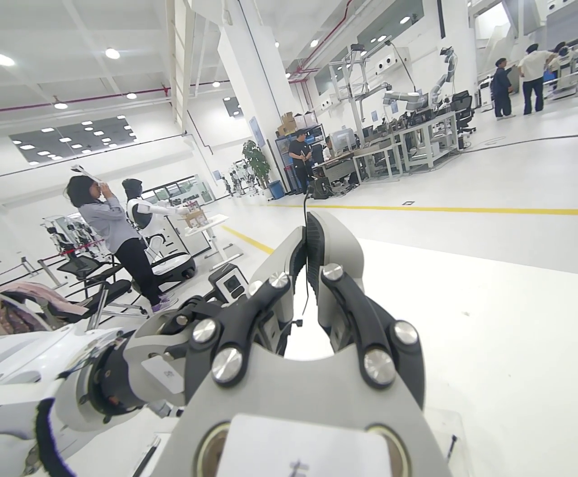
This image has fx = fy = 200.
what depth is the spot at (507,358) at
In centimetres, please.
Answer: I'd estimate 28.7 cm.
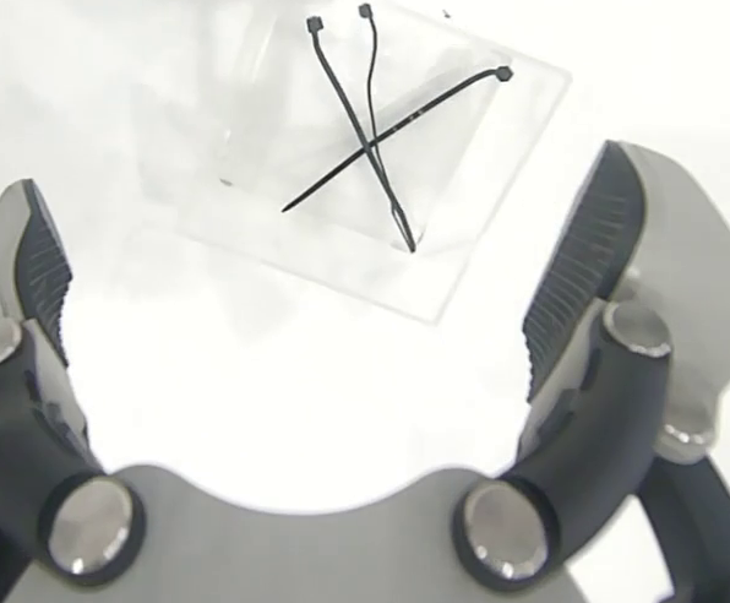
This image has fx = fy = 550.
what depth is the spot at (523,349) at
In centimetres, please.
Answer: I'd estimate 25.6 cm.
